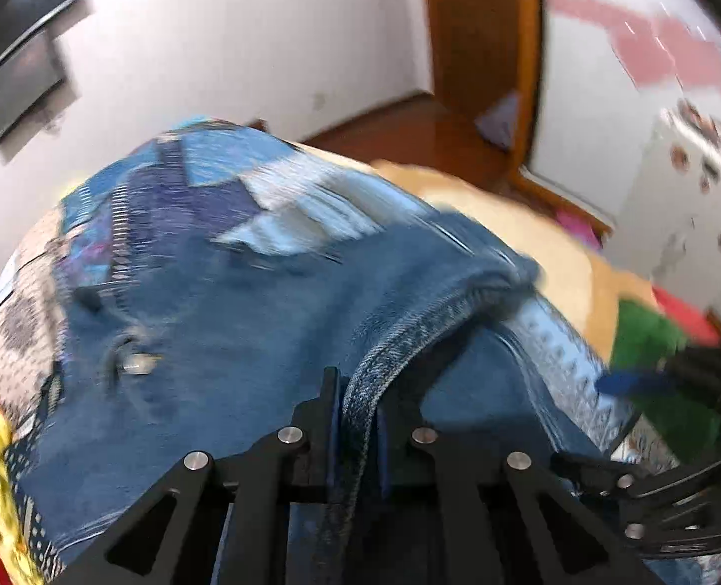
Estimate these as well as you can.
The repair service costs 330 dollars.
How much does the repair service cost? 330 dollars
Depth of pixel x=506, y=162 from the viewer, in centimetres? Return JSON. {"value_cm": 121.9}
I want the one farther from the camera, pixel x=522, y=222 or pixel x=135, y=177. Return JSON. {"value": "pixel x=135, y=177"}
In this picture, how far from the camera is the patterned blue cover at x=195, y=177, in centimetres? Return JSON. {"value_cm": 41.9}
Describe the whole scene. A dark blue denim garment lies on a patchwork of mixed fabrics, with part of it pinched between the black jaws of a gripper. Another black gripper reaches in from the right. Behind them are a pale wall, a reddish-brown floor and a wood-framed panel, with a worn white object at the right edge.
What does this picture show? A black gripper is holding a fold of blue denim clothing above a surface covered with colourful patchwork fabric.
